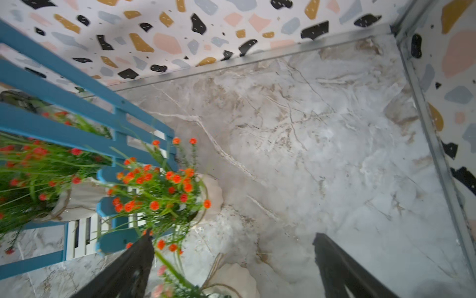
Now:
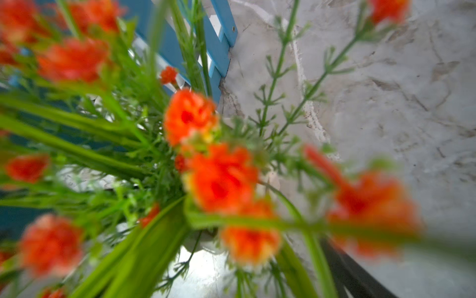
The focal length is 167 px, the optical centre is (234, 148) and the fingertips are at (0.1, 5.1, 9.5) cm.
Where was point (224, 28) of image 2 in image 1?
[165, 134]
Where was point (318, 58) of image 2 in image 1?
[214, 126]
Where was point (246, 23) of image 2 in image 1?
[175, 124]
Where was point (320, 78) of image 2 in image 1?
[218, 134]
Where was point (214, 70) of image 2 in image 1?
[169, 154]
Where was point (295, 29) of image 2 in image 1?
[199, 118]
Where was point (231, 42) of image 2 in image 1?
[171, 136]
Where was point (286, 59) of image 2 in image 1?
[201, 132]
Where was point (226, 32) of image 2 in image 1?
[167, 134]
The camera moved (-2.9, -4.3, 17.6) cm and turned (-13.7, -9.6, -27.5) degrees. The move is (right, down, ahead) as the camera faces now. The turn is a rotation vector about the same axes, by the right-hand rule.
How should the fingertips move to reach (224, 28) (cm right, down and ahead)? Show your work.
Match in image 1: (165, 134)
Lens distortion: small, but non-square pixels can throw off triangulation
Depth by eye ≈ 18.5 cm
Right of the camera ≈ -1.1 cm
Down from the camera ≈ -12.3 cm
From the fingertips = (right, down, depth) − fingertips = (-1.1, -12.3, 18.5) − (0.1, 5.1, 9.5) = (-1.2, -17.4, 9.0) cm
Is that point where the fingertips would close? no
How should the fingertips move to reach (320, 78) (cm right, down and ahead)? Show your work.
Match in image 1: (218, 134)
Lens distortion: small
Corrected for the turn = (218, 134) rotated by (13.7, 9.6, 27.5) degrees = (264, 94)
Disparity in x = 264 − 320 = -56 px
Pixels from centre = 264 − 234 = 30 px
Depth = (focal length × move right − pixels from centre × move ahead) ÷ disparity = (167 × (-2.9) − 30 × 17.6) ÷ (-56) = (-484.3 − 528) ÷ (-56) = -1012.3 ÷ (-56) = 18.1 cm
Right of the camera ≈ 9.4 cm
Down from the camera ≈ -7.0 cm
From the fingertips = (right, down, depth) − fingertips = (9.4, -7.0, 18.1) − (0.1, 5.1, 9.5) = (9.3, -12.1, 8.6) cm
Is that point where the fingertips would close? no
